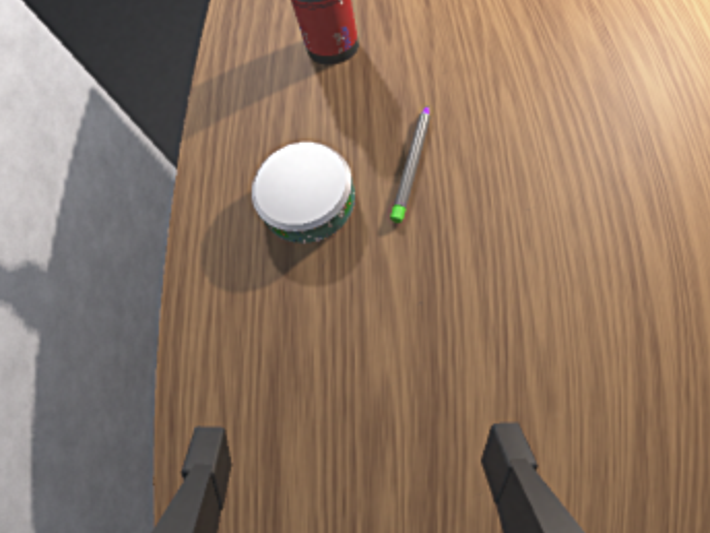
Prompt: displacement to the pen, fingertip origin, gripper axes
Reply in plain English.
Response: Looks like 67 millimeters to the right, 21 millimeters up and 304 millimeters forward.

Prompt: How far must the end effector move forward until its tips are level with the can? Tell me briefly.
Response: About 277 millimeters.

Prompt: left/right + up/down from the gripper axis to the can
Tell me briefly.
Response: That's 25 millimeters to the left and 3 millimeters up.

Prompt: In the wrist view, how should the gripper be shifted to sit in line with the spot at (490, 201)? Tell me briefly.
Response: Move 134 millimeters to the right and 0 millimeters up.

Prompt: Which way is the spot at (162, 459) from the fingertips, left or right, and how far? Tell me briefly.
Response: That's 149 millimeters to the left.

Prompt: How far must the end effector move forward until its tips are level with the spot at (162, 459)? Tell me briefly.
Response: It's 175 millimeters.

